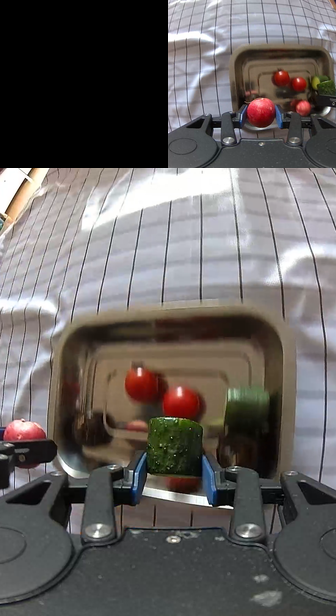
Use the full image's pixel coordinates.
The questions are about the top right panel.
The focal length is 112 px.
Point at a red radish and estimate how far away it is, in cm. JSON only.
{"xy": [261, 112], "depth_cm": 12.9}
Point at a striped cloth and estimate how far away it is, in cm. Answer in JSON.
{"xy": [186, 50], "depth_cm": 23.0}
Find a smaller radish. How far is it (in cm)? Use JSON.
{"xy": [304, 108], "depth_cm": 23.6}
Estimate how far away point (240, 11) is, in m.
0.243
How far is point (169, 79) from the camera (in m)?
0.221
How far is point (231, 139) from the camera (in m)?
0.062
